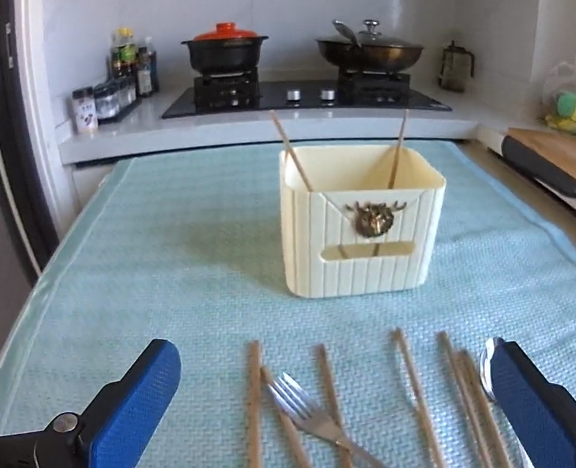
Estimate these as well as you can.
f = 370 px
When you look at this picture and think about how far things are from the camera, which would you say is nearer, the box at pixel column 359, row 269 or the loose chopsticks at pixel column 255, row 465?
the loose chopsticks

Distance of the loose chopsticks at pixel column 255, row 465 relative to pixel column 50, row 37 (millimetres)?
908 millimetres

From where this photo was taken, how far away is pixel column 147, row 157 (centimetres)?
76.6 centimetres

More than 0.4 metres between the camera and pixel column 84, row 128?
yes

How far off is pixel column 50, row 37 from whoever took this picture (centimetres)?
63.5 centimetres

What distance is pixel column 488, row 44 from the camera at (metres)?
0.992 metres

